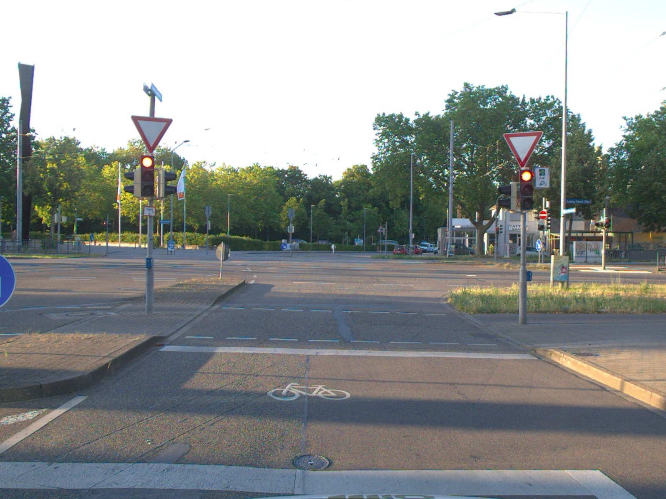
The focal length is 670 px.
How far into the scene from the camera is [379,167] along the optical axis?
217 feet

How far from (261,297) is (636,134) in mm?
65421

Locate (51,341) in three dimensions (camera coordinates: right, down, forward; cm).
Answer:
(-394, 123, 948)

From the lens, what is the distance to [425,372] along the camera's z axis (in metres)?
8.54

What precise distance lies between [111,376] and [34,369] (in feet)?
2.99

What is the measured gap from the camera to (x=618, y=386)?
307 inches

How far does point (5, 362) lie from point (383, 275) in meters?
23.4

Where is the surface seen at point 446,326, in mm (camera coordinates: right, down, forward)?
(2354, 1514, 13837)

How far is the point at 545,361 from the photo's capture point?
31.2 feet

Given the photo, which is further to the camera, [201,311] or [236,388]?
[201,311]

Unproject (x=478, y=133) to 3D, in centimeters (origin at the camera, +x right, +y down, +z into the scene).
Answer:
(1381, -1054, 6371)

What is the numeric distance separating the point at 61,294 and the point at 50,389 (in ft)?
43.5

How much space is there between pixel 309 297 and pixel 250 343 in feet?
27.3

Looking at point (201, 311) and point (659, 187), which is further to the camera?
point (659, 187)

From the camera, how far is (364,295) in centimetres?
2075

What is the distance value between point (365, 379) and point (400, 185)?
5859 cm

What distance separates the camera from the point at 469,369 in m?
8.83

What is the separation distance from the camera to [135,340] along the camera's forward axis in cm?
980

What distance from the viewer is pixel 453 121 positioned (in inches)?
2497

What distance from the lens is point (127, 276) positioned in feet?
86.4

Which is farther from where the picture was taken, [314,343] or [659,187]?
[659,187]

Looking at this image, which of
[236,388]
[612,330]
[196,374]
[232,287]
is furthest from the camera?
[232,287]

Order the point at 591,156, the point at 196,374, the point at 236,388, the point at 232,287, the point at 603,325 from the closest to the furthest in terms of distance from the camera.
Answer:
the point at 236,388 < the point at 196,374 < the point at 603,325 < the point at 232,287 < the point at 591,156
